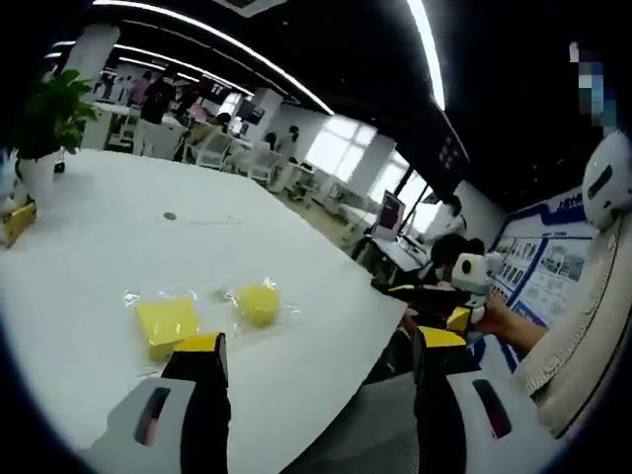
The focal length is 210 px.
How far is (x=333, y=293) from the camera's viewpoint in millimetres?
586

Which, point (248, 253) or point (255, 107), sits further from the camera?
point (255, 107)

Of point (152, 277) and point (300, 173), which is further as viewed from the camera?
point (300, 173)

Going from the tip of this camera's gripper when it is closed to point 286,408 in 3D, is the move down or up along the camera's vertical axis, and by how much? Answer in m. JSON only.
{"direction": "down", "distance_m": 0.197}

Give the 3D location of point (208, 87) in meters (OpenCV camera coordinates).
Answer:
(-1.741, -2.347, 2.298)

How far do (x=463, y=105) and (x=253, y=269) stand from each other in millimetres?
3390

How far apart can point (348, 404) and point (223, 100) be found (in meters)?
3.877

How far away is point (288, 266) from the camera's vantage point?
0.597m

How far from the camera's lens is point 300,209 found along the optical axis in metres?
4.458

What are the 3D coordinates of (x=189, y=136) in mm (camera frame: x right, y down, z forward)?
(-1964, -1507, 2421)

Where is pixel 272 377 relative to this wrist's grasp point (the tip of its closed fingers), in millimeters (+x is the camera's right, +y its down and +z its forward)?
(-72, 167, 140)

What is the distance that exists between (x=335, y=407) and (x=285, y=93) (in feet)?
23.470

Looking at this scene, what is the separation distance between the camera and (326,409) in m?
0.249

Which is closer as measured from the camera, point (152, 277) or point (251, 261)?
point (152, 277)

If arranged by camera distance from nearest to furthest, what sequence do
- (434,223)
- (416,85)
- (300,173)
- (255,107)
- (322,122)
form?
(416,85), (255,107), (434,223), (300,173), (322,122)

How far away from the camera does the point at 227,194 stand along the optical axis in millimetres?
834

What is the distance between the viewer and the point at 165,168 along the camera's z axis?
0.710 meters

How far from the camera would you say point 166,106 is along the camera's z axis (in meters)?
1.633

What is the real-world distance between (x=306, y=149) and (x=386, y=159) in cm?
235.7

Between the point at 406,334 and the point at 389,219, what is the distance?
0.603 m

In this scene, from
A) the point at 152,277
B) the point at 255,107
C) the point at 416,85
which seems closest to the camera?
the point at 152,277

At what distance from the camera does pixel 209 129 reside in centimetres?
220.9

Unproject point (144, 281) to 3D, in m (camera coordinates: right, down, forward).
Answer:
(-0.305, 0.078, 0.262)

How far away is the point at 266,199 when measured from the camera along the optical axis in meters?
1.056

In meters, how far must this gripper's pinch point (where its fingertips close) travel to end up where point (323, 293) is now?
0.447

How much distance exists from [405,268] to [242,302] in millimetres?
752

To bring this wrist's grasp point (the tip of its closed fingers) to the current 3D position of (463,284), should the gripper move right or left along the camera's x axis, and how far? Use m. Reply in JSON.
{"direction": "right", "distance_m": 0.245}
